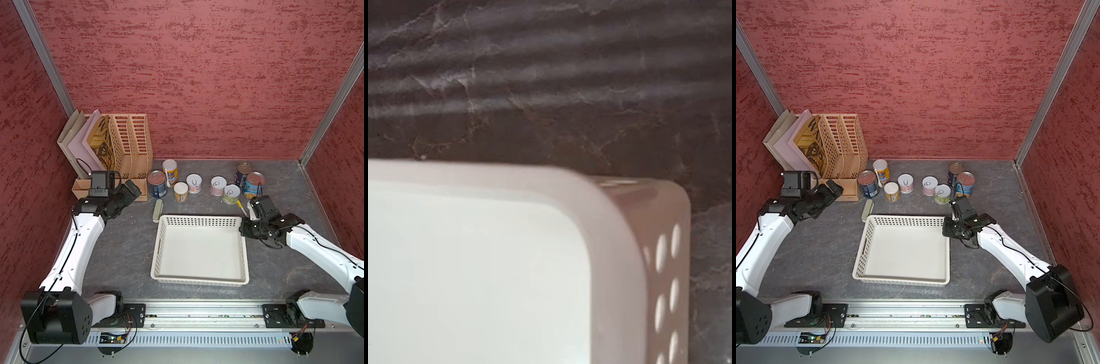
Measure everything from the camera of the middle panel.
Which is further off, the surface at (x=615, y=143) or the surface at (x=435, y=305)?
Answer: Ranking the surface at (x=615, y=143) and the surface at (x=435, y=305) by depth, the farther comes out as the surface at (x=435, y=305).
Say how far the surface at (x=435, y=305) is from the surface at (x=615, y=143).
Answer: The distance separating the surface at (x=435, y=305) and the surface at (x=615, y=143) is roughly 0.109 m.
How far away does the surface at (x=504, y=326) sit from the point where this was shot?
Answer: The camera is separated from the surface at (x=504, y=326) by 0.212 m.
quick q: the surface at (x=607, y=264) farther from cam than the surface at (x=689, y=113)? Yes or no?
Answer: no
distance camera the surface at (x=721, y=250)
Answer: The range from the camera to the surface at (x=721, y=250) is 0.176 m.
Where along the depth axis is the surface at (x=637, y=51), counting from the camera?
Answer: Measured from the camera, the surface at (x=637, y=51) is 0.186 m away.
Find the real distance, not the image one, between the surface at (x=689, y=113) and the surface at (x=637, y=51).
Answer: The actual distance between the surface at (x=689, y=113) and the surface at (x=637, y=51) is close to 0.031 m.
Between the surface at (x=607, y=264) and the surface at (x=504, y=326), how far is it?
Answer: The direct distance between the surface at (x=504, y=326) and the surface at (x=607, y=264) works out to 0.138 m.
